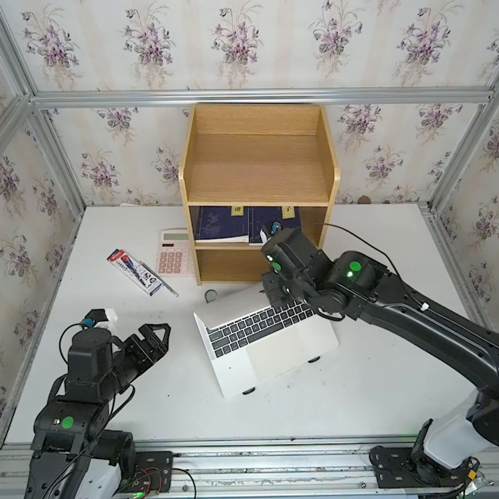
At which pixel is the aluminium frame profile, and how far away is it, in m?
(30, 101), 0.941 m
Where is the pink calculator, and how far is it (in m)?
(175, 258), 1.067 m
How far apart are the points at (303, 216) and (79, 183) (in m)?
0.737
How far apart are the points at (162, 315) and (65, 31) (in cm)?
71.7
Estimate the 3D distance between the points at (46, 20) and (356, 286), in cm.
89.2
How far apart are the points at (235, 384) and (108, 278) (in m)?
0.487
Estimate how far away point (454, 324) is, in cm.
45.0
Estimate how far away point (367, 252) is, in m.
1.111
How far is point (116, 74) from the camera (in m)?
0.947
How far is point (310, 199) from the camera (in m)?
0.799
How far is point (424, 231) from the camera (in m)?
1.186
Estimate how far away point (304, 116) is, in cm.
90.5
